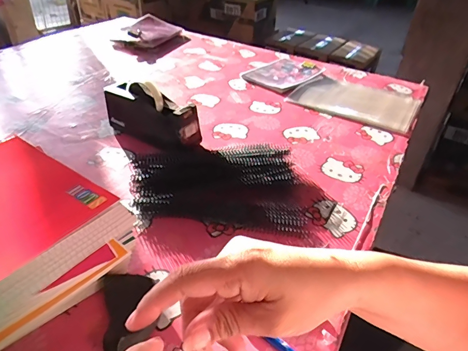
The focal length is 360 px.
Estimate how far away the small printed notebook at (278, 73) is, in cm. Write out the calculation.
Endpoints: (241, 76), (324, 68)
Actual size ≈ 25.3 cm
Size in the image = √((324 − 241)² + (76 − 68)²) = 83 px
Distance from the camera = focal length × actual size ÷ size in the image = 360 × 25.3 ÷ 83 = 109.7 cm
